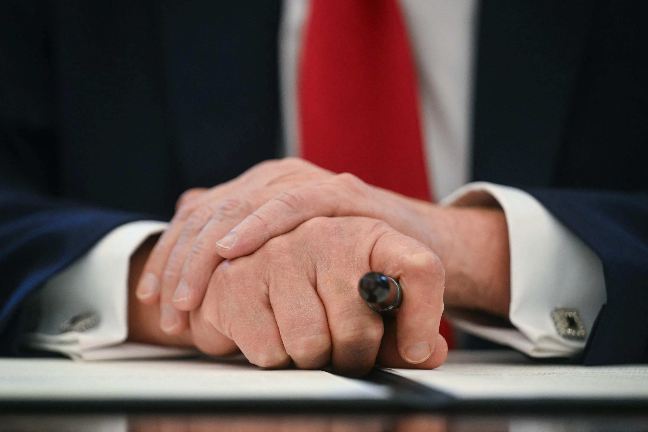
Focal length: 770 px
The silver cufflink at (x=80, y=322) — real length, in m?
about 0.019 metres
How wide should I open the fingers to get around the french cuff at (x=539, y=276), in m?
about 0.070 metres
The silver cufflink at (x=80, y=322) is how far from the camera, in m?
about 0.346 metres
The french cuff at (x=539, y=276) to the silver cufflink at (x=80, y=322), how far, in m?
about 0.205 metres
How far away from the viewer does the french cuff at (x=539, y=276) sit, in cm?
about 34.1 centimetres
